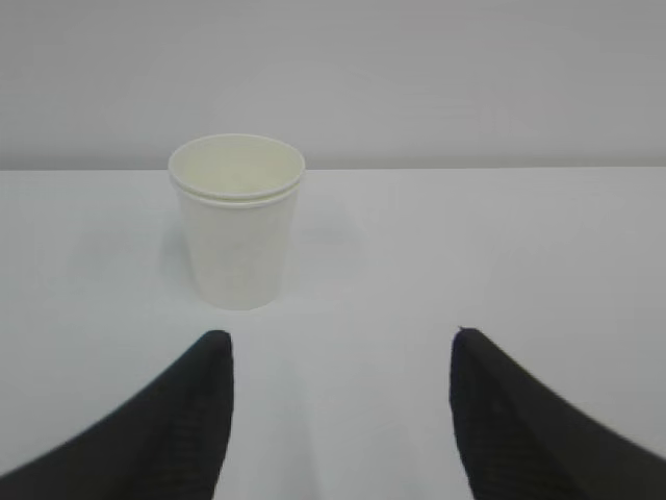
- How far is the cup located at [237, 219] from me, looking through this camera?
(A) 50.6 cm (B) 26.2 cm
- (B) 26.2 cm
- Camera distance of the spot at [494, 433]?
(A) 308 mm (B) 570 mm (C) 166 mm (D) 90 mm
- (D) 90 mm
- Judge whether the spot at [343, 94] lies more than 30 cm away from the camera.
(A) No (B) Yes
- (B) Yes
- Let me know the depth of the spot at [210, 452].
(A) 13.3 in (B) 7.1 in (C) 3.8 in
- (C) 3.8 in
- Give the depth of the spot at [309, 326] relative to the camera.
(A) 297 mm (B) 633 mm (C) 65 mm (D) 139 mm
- (A) 297 mm
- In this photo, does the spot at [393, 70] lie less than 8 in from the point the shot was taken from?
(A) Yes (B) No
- (B) No
